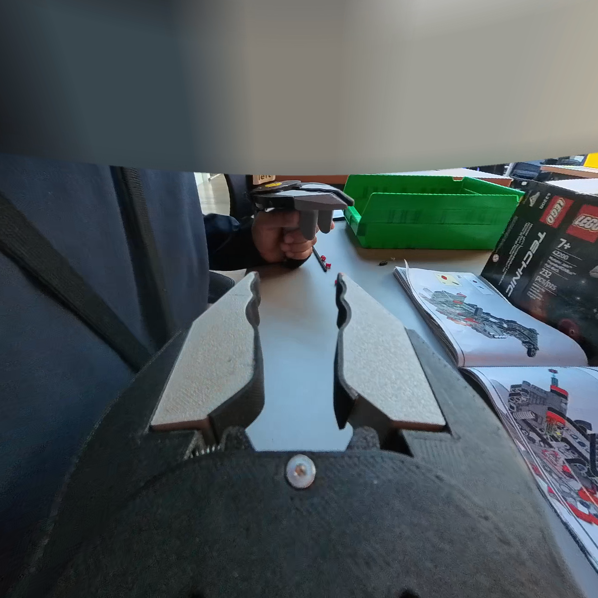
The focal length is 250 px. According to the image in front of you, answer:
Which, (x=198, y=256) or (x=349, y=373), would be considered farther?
(x=198, y=256)

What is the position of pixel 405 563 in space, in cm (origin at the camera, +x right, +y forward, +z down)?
(1.7, 3.9, 4.1)

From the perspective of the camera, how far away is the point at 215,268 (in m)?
0.408

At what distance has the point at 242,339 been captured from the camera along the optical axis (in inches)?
3.44

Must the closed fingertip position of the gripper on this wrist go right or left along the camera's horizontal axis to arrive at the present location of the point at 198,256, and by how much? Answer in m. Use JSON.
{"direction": "left", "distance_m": 0.108}

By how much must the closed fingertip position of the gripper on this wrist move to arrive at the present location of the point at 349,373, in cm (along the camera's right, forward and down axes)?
(1.6, -7.7, 3.6)

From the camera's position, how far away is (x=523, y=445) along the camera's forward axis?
17.8 cm

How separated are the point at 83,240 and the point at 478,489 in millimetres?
192

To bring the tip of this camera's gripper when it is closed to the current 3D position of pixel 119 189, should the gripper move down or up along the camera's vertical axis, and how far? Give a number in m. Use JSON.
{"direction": "up", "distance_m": 0.055}

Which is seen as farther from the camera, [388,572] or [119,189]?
[119,189]

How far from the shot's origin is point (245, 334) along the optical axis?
0.295ft

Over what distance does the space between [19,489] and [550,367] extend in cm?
37.3

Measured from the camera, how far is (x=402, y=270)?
14.96 inches

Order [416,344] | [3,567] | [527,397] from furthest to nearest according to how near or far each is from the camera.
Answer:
[527,397] > [3,567] > [416,344]

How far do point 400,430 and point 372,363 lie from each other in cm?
2.2

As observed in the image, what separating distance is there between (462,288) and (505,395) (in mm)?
196

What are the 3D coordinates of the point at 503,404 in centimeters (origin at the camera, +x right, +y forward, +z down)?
(16.0, 19.7, 8.3)

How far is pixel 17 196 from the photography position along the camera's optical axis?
0.108m

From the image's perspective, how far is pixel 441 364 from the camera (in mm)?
79

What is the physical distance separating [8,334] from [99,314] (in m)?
0.045

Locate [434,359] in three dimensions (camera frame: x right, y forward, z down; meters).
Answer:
(0.044, 0.080, 0.020)

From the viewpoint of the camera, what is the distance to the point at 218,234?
15.34 inches

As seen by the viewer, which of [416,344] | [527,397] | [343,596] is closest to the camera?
[343,596]

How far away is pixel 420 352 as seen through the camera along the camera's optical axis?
0.083 metres

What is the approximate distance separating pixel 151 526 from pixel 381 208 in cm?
46.3

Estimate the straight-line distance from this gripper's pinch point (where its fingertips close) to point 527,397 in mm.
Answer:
210

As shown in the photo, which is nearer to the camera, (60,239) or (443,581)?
(443,581)
